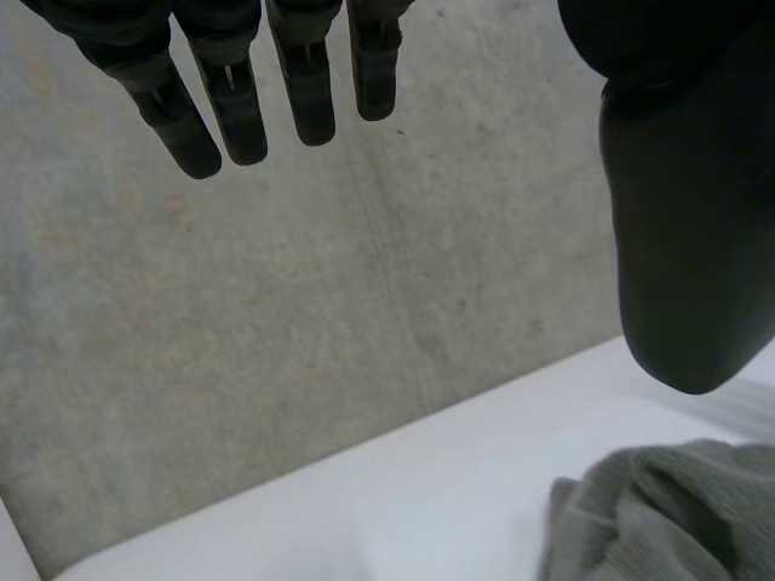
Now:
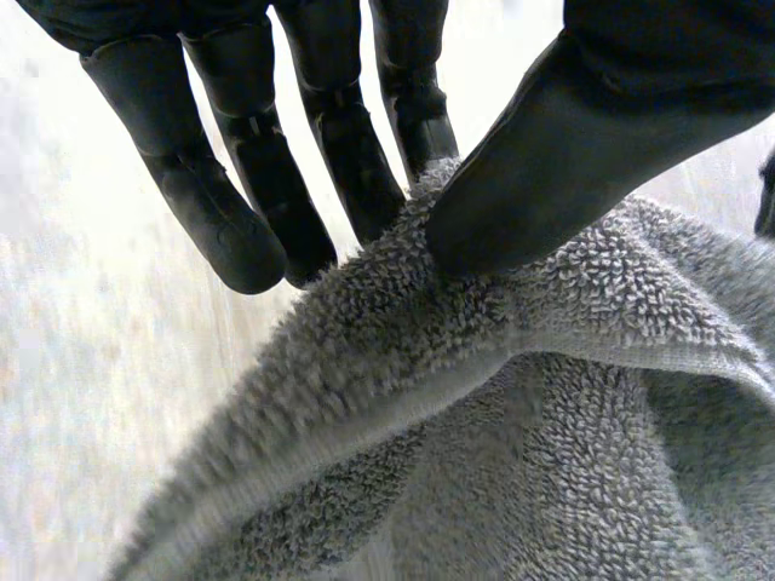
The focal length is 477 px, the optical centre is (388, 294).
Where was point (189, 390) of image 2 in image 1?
[332, 221]
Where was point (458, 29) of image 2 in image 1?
out of view
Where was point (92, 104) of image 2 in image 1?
out of view
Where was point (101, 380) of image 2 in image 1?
[258, 216]
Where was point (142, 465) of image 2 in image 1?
[303, 286]
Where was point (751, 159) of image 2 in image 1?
out of view
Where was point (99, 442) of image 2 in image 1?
[267, 268]
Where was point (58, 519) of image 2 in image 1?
[249, 329]
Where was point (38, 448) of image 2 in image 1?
[222, 274]
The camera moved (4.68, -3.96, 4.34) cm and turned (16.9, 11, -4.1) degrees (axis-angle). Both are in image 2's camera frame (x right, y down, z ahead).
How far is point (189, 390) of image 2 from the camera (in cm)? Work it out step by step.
Match in image 1: (332, 221)
Lens distortion: small
Corrected for the turn = (332, 221) rotated by (-16.9, -11, 4.1) degrees = (236, 356)
Shift in x = 236 − 189 = 47 px
Pixels from centre = 236 − 388 = -152 px
Depth = (focal length × move right − pixels from centre × move ahead) / shift = (477 × 4.68 − (-152) × 4.34) / 47 = (2232.36 − (-659.68)) / 47 = 2892.04 / 47 = 61.5 cm
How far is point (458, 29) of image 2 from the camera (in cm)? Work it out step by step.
Match in image 1: out of view, so can't triangulate
Depth by eye ≈ 73.8 cm
